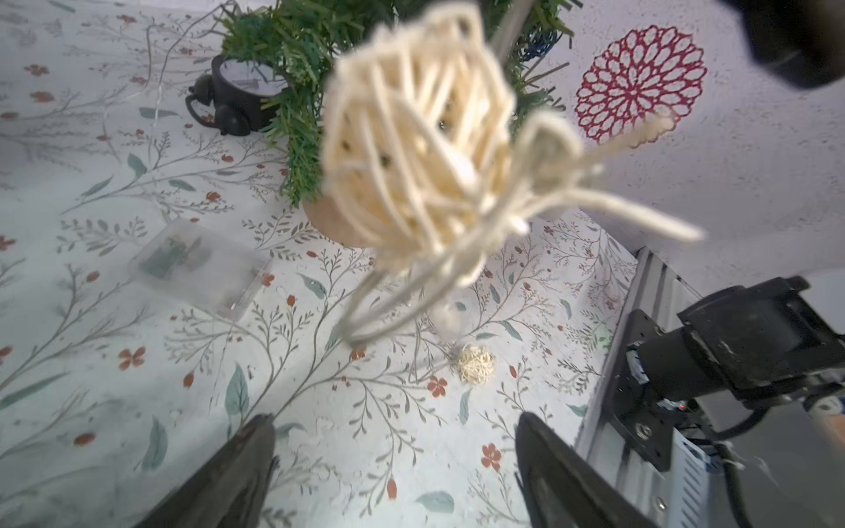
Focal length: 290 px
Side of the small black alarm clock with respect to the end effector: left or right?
Left.
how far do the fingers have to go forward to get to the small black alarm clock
~0.309 meters.
